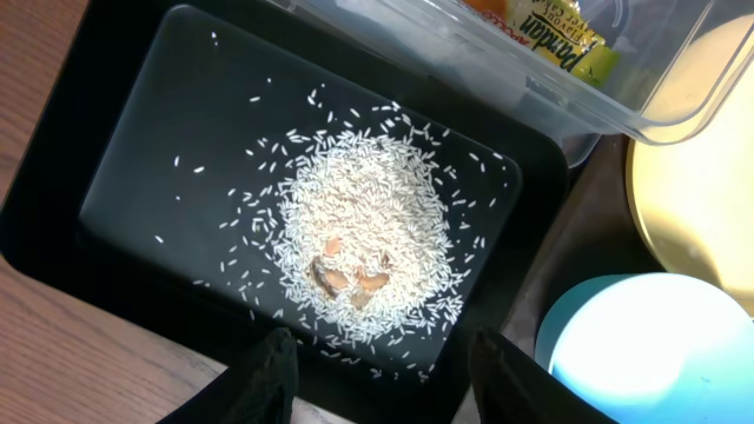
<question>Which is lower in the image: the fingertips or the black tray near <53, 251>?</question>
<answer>the fingertips</answer>
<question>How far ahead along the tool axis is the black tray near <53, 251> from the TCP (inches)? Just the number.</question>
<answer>5</answer>
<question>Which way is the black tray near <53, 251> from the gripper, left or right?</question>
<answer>left</answer>
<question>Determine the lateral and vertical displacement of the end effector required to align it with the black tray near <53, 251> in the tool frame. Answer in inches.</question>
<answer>8 to the left and 2 down</answer>
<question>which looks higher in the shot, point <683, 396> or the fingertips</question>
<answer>the fingertips</answer>
